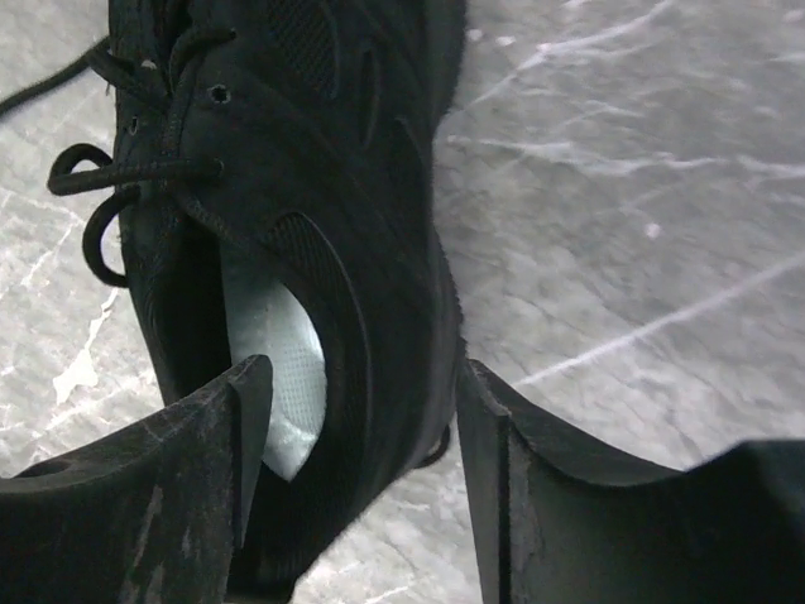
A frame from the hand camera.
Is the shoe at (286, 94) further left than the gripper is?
Yes.
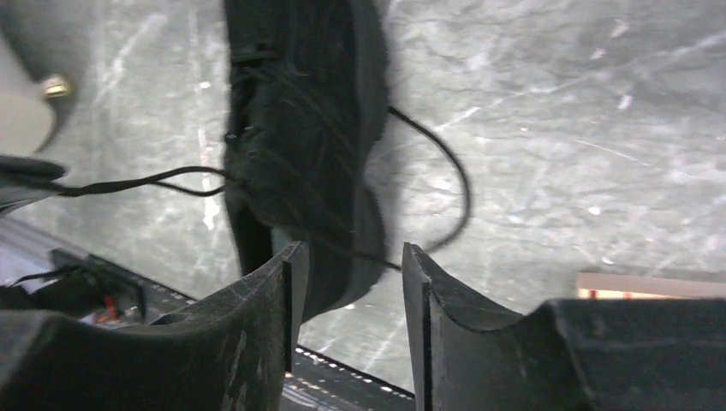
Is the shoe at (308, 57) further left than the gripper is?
Yes.
